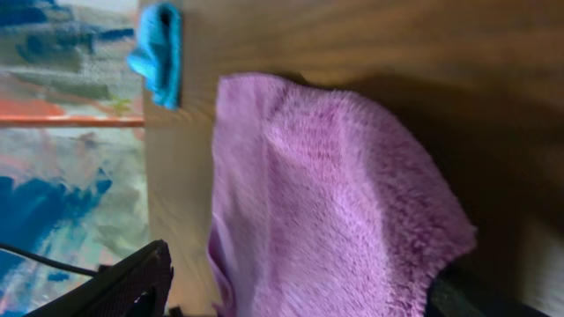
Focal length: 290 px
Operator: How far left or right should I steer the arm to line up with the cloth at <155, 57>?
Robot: left 19.3 centimetres
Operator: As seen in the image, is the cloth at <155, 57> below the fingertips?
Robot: no
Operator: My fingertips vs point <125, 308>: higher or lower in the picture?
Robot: higher
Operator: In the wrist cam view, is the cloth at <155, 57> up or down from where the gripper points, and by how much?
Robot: up 2.9 centimetres
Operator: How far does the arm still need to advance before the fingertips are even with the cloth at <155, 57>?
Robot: about 38.7 centimetres
